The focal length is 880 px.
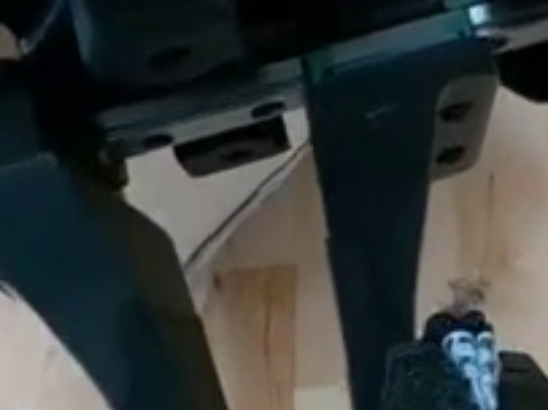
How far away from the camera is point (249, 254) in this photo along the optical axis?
0.48 metres

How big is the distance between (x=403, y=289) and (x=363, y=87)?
32 millimetres

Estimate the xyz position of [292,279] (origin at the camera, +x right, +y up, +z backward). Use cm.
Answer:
(1.2, -3.9, -46.3)

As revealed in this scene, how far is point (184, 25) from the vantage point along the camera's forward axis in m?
0.14

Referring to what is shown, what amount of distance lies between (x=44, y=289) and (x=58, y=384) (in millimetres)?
353

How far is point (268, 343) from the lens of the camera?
446 mm

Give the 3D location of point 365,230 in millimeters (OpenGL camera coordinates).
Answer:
(15, -4, -135)

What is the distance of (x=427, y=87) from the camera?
0.14 m

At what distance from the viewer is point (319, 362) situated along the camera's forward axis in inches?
16.98

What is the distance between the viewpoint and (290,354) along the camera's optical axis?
43.9cm

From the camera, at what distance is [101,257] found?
136 millimetres

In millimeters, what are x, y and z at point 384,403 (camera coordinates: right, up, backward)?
(11, -20, -87)

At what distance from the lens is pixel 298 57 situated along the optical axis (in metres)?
0.15

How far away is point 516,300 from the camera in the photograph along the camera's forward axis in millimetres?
417

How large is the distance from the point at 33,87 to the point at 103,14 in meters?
0.02
